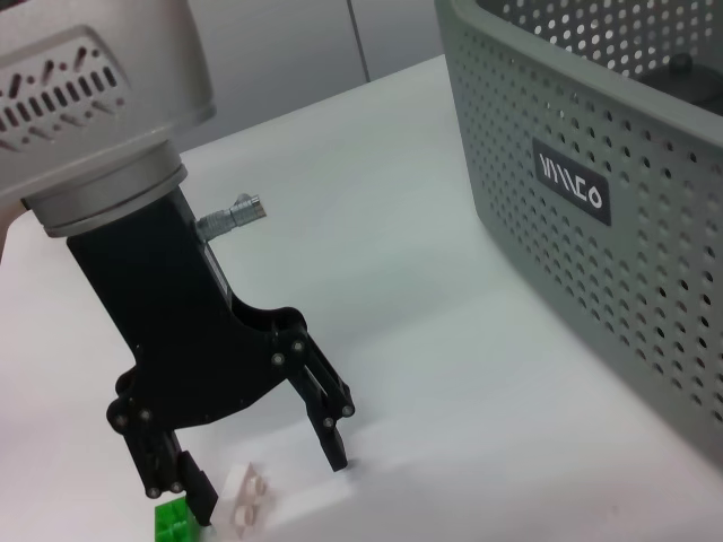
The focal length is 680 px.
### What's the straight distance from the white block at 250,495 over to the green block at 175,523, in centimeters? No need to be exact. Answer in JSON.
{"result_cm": 4}

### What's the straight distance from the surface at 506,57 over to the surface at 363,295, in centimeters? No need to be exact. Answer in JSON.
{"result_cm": 18}

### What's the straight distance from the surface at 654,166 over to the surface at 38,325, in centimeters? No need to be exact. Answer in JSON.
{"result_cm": 44}

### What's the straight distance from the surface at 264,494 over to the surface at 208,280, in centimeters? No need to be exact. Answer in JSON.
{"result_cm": 14}

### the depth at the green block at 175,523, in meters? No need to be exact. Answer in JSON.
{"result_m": 0.32}

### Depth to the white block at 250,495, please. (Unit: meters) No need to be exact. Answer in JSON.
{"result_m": 0.33}

